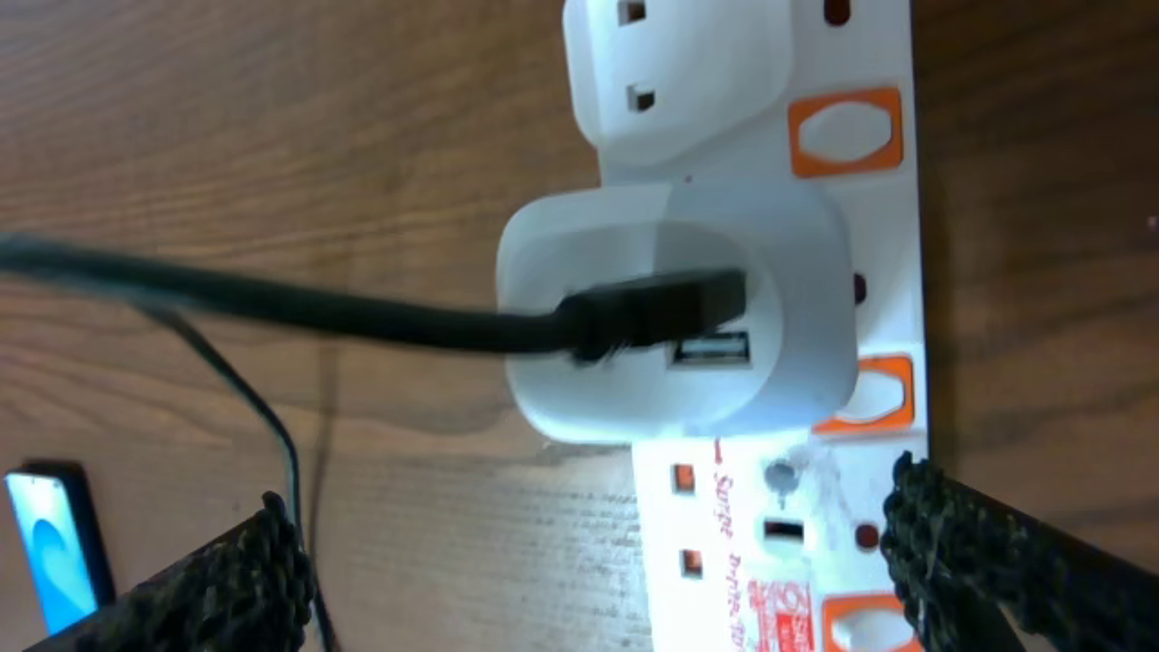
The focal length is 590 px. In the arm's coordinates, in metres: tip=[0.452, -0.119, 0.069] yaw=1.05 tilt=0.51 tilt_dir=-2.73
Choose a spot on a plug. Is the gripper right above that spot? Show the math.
Plug: at (678, 62)
Spot straight below the gripper: (661, 442)
Error right in the picture ≈ 0.004 m
Error up in the picture ≈ 0.084 m
Picture right, in the arm's axes = (cos(yaw), sin(yaw)) = (cos(1.05), sin(1.05)) = (0.498, 0.867)
Picture up, in the arm's axes = (-sin(yaw), cos(yaw)) = (-0.867, 0.498)
Move = error right * picture right + error up * picture up = 0.004 * (0.498, 0.867) + 0.084 * (-0.867, 0.498) = (-0.071, 0.045) m
Target = tip + move = (0.452, -0.119) + (-0.071, 0.045) = (0.381, -0.074) m
Length of the move = sqrt((-0.071)^2 + 0.045^2) = 0.084 m
Lined up (within 0.02 m)? 0.084 >= 0.02, so no
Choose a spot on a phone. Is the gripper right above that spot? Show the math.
Phone: at (46, 482)
Spot straight below the gripper: (661, 442)
Error right in the picture ≈ -0.355 m
Error up in the picture ≈ -0.085 m
Picture right, in the arm's axes = (cos(yaw), sin(yaw)) = (cos(1.05), sin(1.05)) = (0.498, 0.867)
Picture up, in the arm's axes = (-sin(yaw), cos(yaw)) = (-0.867, 0.498)
Move = error right * picture right + error up * picture up = -0.355 * (0.498, 0.867) + (-0.085) * (-0.867, 0.498) = (-0.103, -0.350) m
Target = tip + move = (0.452, -0.119) + (-0.103, -0.350) = (0.349, -0.469) m
Length of the move = sqrt((-0.103)^2 + (-0.350)^2) = 0.365 m
Lined up (within 0.02 m)? 0.365 >= 0.02, so no
